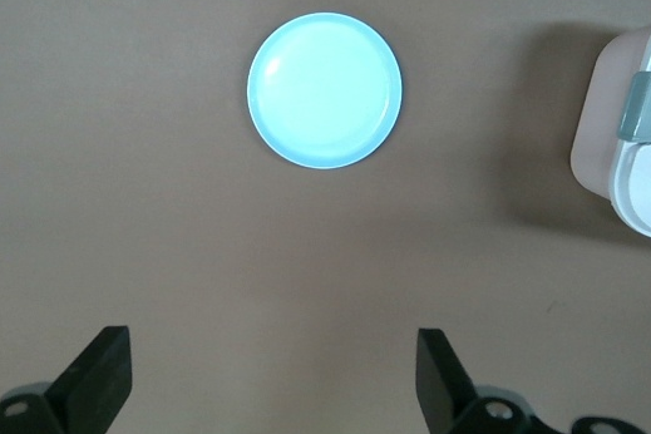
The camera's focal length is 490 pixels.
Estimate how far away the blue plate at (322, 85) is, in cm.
58.8
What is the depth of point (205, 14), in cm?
59.1
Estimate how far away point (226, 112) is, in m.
0.61
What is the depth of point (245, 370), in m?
0.67
